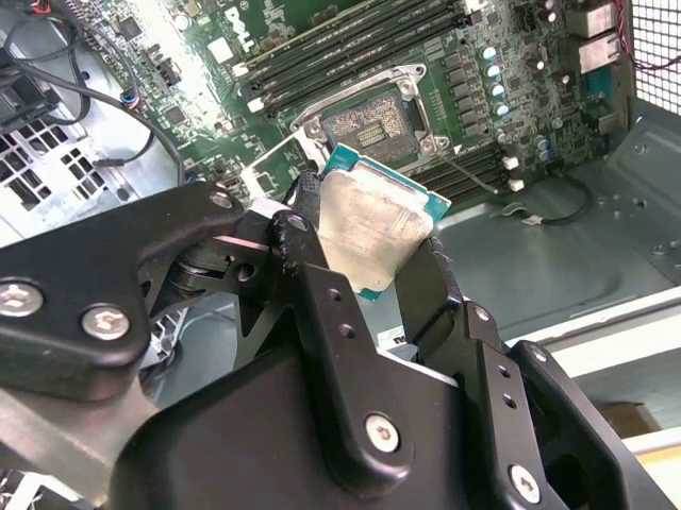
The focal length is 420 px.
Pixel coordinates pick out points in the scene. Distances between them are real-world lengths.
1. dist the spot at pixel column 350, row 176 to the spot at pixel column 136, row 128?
Around 0.246 m
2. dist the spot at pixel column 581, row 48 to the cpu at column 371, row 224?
Around 0.208 m
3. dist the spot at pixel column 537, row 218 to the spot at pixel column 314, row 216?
Around 0.236 m
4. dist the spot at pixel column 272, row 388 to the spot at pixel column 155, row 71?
Around 0.282 m
